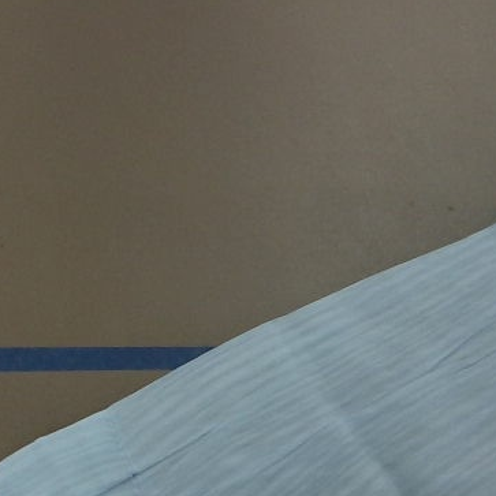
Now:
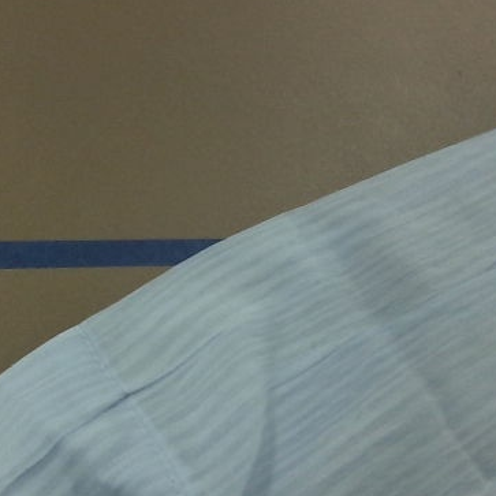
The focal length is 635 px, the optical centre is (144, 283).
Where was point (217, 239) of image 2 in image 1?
[214, 346]
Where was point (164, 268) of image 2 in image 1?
[171, 369]
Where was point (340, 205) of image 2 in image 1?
[313, 315]
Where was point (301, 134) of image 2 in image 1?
[280, 254]
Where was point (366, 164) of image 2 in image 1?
[334, 279]
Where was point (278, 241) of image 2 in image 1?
[263, 345]
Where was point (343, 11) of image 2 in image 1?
[314, 147]
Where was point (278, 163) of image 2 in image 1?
[262, 278]
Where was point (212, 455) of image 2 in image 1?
out of view
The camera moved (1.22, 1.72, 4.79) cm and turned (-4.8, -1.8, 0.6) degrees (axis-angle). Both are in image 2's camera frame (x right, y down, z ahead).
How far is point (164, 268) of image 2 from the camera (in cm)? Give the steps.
Match in image 1: (171, 369)
Lens distortion: small
Corrected for the turn = (171, 369) rotated by (4.8, 1.8, -0.6) degrees = (191, 315)
Disparity in y = 315 − 268 = 47 px
Pixels from centre = 315 − 283 = 32 px
Depth = (focal length × move down − pixels from centre × move ahead) ÷ disparity = (635 × 1.72 − 32 × 4.79) ÷ 47 = (1092.2 − 153.28) ÷ 47 = 938.92 ÷ 47 = 20.0 cm
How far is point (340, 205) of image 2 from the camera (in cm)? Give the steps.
Match in image 1: (313, 315)
Lens distortion: small
Corrected for the turn = (313, 315) rotated by (4.8, 1.8, -0.6) degrees = (335, 260)
Disparity in y = 260 − 205 = 55 px
Pixels from centre = 260 − 283 = -23 px
Depth = (focal length × move down − pixels from centre × move ahead) ÷ disparity = (635 × 1.72 − (-23) × 4.79) ÷ 55 = (1092.2 − (-110.17)) ÷ 55 = 1202.37 ÷ 55 = 21.9 cm
